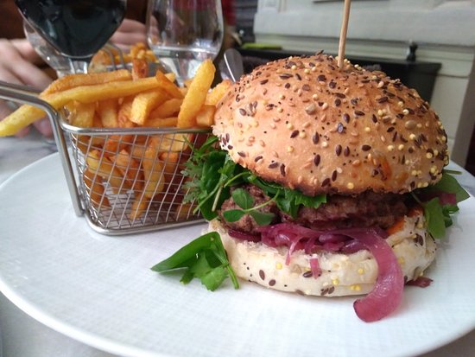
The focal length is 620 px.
camera range to the surface at (x=197, y=176) - 34 centimetres
distance camera to the surface at (x=79, y=155) - 34 centimetres
estimated depth of the beef patty near (x=327, y=211) - 30 centimetres
the burger near (x=327, y=182)-the metal wire fry basket near (x=134, y=177) closer to camera - the burger
depth of the bottom bun half near (x=329, y=263) - 30 centimetres
distance the bottom bun half near (x=329, y=263) to the burger near (x=327, y=182) - 4 centimetres
the surface at (x=273, y=202) to the beef patty near (x=327, y=211) straight line - 3 centimetres
measured depth of the surface at (x=294, y=82) - 32 centimetres
